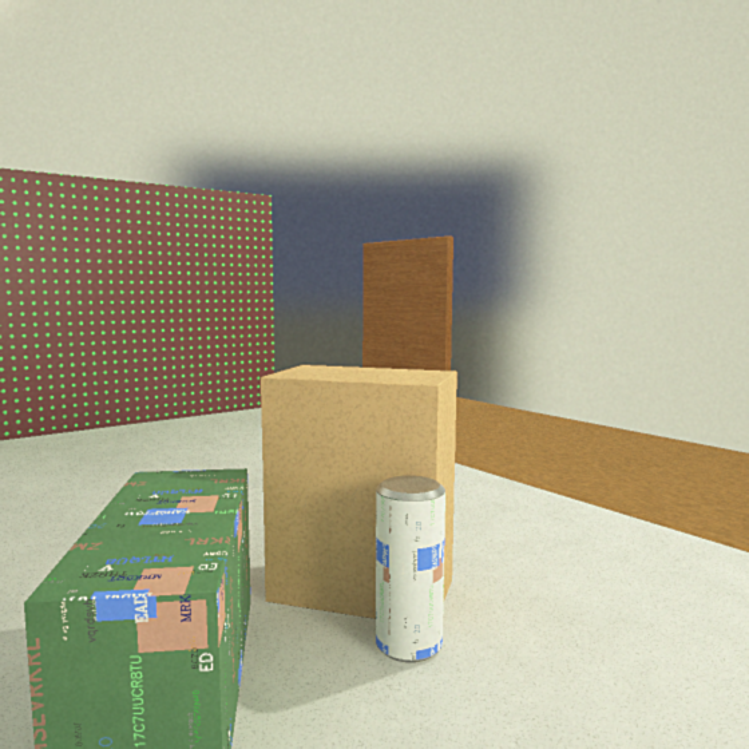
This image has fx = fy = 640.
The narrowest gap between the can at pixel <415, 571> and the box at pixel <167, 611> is 10.3 centimetres.
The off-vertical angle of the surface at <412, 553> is 0 degrees.
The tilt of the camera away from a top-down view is 82 degrees.
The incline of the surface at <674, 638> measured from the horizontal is 0 degrees.
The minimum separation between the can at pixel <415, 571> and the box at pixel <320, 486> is 0.5 centimetres.
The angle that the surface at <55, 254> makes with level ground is 90 degrees.
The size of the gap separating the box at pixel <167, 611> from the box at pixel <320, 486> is 1.3 centimetres.
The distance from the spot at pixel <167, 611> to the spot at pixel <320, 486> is 22.6 centimetres.
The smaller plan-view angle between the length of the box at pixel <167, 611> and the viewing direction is 7 degrees.
